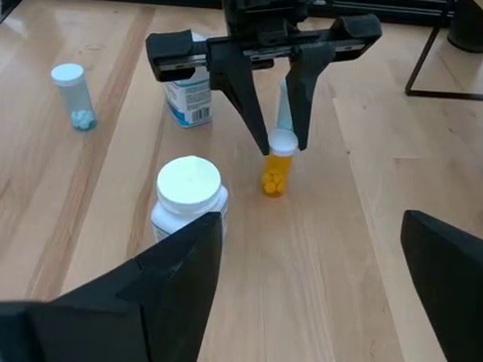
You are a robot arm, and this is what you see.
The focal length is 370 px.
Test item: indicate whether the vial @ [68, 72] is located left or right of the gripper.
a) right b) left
b) left

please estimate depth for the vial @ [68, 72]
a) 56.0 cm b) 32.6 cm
b) 32.6 cm

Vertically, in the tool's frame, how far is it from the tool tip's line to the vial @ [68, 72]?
up: 1.5 cm

